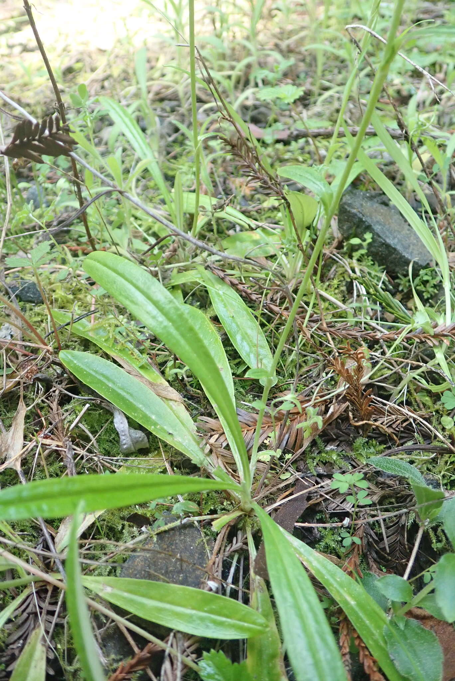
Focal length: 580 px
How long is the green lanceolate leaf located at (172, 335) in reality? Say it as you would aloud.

Twelve centimetres.

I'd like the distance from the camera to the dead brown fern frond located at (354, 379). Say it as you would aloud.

Twenty-nine centimetres.

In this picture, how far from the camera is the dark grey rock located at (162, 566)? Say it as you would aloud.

Twenty-four centimetres.

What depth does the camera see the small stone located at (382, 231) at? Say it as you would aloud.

Thirty-seven centimetres.

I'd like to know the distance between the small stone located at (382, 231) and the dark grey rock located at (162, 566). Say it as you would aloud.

Twenty-four centimetres.

